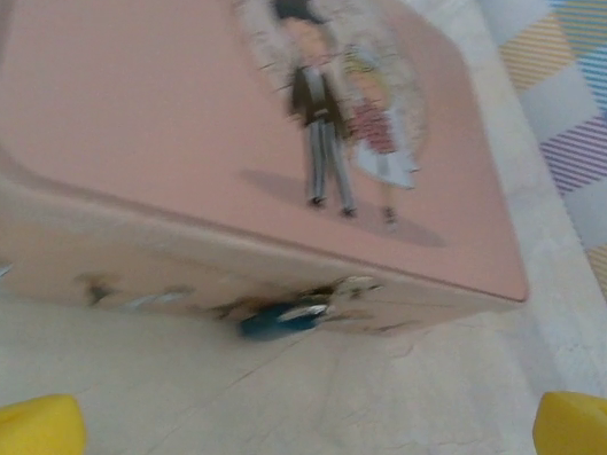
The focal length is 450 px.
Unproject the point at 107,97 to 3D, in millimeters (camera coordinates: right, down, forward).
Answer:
(-49, -32, 113)

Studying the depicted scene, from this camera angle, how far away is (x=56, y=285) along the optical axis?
15.0 cm

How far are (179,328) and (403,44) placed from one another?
183mm

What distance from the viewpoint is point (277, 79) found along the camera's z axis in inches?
6.33

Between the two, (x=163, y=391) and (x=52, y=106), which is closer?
(x=52, y=106)

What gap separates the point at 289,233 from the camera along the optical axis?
0.136m

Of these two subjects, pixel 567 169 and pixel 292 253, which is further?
pixel 567 169

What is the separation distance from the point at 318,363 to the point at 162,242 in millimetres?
141

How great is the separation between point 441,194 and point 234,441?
0.143m

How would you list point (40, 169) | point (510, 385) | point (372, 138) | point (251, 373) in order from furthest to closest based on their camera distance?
1. point (510, 385)
2. point (251, 373)
3. point (372, 138)
4. point (40, 169)

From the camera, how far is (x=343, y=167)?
0.167 metres

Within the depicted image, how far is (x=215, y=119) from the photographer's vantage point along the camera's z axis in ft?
0.440

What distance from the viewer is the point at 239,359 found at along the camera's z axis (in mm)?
206

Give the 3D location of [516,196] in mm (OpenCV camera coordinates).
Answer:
(245, -35, 516)

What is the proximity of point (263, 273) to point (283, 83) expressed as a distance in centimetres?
6.8

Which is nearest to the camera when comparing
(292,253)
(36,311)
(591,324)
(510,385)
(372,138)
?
(292,253)

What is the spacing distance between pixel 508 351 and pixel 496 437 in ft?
0.266

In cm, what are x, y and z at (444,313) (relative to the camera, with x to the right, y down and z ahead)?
(7.1, 4.3, 22.5)

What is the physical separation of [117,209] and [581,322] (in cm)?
55.2

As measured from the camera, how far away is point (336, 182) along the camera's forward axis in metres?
0.161

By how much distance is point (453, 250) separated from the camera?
196mm

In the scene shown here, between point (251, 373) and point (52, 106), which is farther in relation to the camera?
point (251, 373)

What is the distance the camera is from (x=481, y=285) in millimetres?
200
